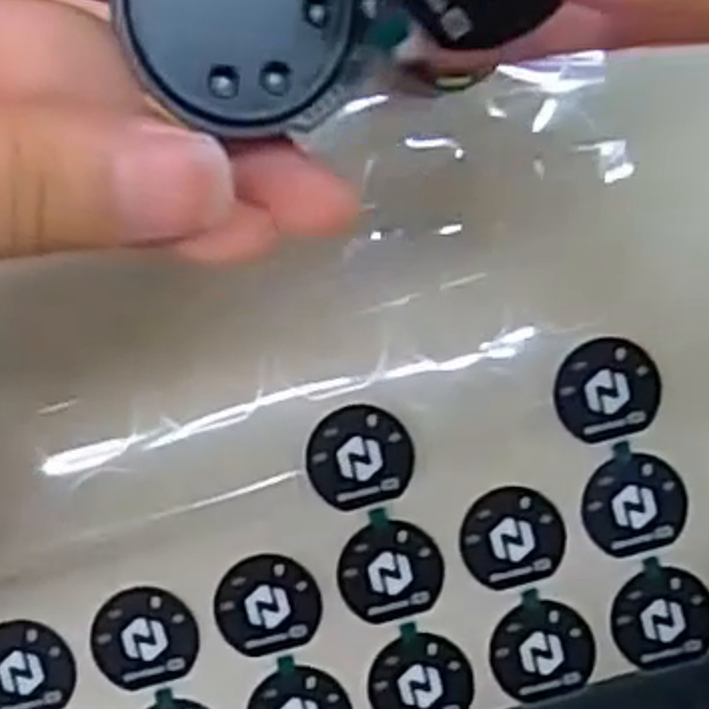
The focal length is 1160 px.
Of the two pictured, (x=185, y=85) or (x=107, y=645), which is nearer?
(x=185, y=85)

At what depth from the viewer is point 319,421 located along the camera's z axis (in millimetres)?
259

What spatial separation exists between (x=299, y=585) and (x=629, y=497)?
0.079 meters

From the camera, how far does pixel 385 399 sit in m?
0.260

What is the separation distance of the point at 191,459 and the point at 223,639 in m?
0.042

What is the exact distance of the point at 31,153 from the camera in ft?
0.433

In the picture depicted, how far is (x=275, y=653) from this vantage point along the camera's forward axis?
26.2 centimetres

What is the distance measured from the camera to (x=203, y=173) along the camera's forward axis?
0.457 ft

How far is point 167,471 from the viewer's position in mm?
262

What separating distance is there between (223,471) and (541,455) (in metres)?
0.072

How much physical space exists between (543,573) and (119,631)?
0.323 feet

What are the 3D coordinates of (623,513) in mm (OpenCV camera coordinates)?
(62, 37, 263)

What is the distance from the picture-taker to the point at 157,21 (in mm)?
139

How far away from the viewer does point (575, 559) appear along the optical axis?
0.864 feet

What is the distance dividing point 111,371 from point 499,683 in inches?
4.53

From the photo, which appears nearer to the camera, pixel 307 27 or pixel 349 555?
pixel 307 27

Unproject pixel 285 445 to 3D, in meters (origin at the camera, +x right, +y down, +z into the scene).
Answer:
(-0.015, 0.021, 0.259)

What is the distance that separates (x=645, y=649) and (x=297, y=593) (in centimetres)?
8.2

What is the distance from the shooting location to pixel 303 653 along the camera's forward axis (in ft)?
0.859

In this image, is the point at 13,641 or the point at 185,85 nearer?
the point at 185,85

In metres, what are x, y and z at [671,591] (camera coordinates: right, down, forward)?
(0.074, 0.055, 0.264)
